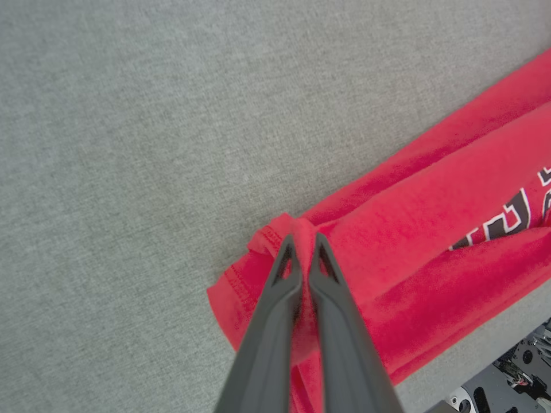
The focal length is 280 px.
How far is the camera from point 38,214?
133mm

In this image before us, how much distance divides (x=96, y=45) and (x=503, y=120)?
24.0 centimetres

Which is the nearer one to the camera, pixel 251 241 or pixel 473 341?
pixel 251 241

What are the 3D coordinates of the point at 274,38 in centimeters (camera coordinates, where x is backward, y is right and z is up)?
(-15.1, -0.1, 9.1)

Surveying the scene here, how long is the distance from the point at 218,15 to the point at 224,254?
0.125 meters

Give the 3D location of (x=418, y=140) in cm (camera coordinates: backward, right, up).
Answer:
(-15.9, 8.3, 3.8)

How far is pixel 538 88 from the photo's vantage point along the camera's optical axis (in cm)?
18.0

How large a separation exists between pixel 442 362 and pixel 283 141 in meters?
0.169

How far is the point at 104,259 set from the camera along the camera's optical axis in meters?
0.135

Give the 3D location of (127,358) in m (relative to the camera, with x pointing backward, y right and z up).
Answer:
(-0.136, -0.068, -0.071)

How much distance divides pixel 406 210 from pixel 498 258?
0.090 meters

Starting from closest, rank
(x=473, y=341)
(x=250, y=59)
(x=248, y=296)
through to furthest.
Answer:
1. (x=248, y=296)
2. (x=250, y=59)
3. (x=473, y=341)

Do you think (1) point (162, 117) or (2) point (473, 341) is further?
(2) point (473, 341)

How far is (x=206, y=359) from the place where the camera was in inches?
5.55

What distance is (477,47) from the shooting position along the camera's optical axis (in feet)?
0.596

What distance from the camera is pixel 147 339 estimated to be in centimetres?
13.7

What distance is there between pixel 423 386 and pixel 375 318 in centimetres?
6.7

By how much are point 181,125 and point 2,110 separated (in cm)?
8.1

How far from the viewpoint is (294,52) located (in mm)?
151

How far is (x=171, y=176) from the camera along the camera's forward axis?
0.457 ft

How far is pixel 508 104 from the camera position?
0.173 metres

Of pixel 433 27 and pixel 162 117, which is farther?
pixel 433 27

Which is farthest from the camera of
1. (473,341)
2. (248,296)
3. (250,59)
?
(473,341)
